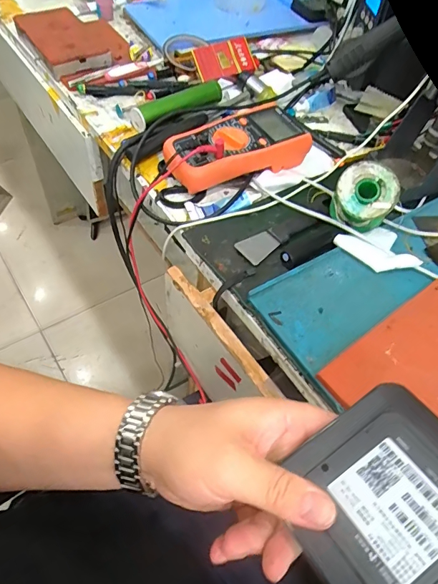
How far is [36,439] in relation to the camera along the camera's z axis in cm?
28.9

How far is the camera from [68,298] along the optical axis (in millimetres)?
1358

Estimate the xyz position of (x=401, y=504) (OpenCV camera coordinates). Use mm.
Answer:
(98, 114, 225)

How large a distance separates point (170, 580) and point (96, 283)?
1.106 metres

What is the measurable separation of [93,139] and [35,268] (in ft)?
3.077

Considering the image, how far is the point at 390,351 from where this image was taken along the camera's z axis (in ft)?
1.290

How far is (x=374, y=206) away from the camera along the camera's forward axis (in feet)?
1.456

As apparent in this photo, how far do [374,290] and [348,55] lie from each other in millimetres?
363

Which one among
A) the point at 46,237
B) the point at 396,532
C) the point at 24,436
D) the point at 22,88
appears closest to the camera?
the point at 396,532

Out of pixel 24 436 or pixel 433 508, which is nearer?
pixel 433 508

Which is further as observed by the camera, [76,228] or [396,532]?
[76,228]

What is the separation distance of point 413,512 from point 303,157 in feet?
1.491

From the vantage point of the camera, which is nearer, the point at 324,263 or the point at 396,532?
the point at 396,532

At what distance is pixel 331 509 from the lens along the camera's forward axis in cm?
21.9

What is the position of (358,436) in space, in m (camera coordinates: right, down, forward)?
(0.083, 0.086, 0.249)

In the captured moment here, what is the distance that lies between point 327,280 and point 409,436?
22.5 centimetres

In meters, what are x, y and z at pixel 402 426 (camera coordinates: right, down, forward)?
(0.109, 0.080, 0.247)

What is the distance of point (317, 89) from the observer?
67.2 cm

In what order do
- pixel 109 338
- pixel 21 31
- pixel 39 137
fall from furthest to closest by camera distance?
pixel 109 338 > pixel 39 137 > pixel 21 31

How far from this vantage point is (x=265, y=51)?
737mm

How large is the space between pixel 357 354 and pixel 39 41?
2.071 ft

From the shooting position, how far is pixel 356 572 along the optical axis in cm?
21.4

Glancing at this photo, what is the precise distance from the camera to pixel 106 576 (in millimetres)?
403
